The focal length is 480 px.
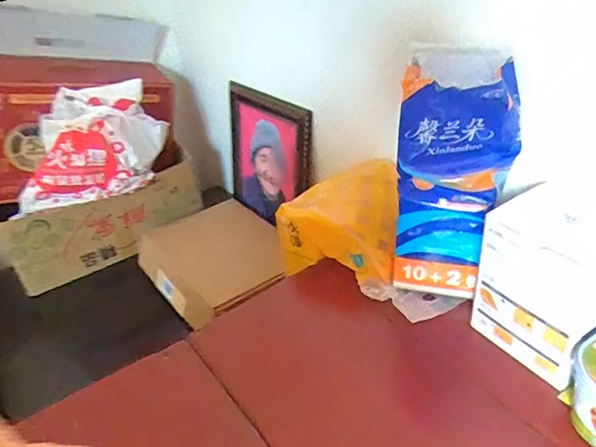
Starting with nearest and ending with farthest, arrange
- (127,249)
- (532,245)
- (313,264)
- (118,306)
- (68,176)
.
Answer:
(532,245) < (313,264) < (68,176) < (127,249) < (118,306)

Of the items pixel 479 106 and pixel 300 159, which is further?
pixel 300 159

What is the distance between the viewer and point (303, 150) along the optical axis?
3.545 feet

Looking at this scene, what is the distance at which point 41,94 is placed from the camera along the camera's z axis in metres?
1.153

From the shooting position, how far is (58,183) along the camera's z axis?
3.577 ft

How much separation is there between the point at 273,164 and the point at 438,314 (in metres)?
0.662

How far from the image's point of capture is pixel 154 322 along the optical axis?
1.523 metres

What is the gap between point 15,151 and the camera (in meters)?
1.181

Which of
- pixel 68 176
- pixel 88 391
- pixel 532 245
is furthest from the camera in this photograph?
pixel 68 176

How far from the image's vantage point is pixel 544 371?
57.7cm

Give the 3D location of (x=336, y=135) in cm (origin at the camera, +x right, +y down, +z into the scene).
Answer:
(9.3, -21.5, 116.4)

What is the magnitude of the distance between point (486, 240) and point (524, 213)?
0.052m

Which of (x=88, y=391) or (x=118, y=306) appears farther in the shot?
(x=118, y=306)

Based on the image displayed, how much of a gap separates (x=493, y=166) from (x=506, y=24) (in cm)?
119.9

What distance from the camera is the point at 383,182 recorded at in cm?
79.6

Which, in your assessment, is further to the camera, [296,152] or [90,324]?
[90,324]

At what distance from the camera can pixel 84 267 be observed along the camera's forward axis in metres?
1.258

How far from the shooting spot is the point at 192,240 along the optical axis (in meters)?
1.340

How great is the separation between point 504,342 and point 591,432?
14.1 cm

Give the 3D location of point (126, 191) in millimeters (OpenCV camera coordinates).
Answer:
(-426, -80, 1186)

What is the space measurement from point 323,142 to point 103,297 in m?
0.846

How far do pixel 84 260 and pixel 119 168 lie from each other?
0.292m

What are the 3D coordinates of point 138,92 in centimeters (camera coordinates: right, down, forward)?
(-43.6, -35.8, 130.6)
